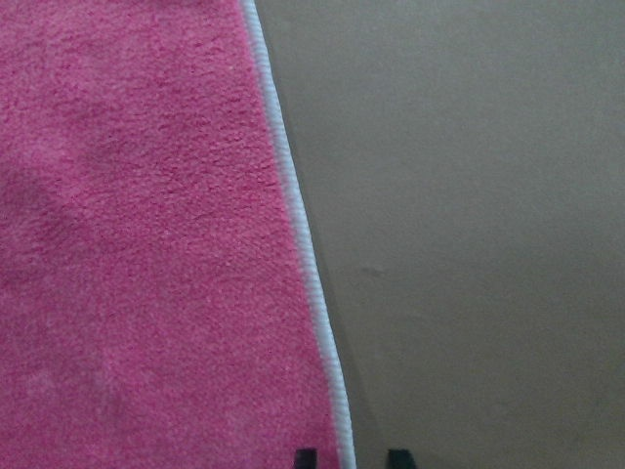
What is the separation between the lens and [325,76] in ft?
0.573

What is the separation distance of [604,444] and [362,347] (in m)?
0.084

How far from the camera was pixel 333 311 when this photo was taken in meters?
0.165

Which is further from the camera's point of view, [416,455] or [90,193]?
[90,193]

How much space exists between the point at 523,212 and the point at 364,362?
0.077 metres

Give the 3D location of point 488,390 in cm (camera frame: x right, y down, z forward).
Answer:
(6.0, 5.4, 15.4)

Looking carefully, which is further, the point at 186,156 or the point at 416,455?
the point at 186,156

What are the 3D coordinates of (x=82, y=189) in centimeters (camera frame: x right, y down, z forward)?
(-9.3, -1.8, 18.1)

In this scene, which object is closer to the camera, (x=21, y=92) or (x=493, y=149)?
(x=493, y=149)

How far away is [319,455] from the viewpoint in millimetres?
158

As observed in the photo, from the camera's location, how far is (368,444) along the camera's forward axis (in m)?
0.158

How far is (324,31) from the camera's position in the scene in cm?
17.7

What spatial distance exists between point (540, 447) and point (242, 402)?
0.103m

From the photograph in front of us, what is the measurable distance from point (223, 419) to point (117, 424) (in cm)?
4.2

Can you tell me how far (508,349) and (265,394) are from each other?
86 mm

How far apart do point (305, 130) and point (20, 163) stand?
0.118 m

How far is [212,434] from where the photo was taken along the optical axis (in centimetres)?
16.4

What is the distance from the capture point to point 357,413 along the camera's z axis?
6.27 inches

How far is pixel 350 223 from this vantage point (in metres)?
0.167

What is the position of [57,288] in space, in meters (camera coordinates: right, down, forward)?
(-0.102, 0.022, 0.179)

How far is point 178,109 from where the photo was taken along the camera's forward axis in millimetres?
179
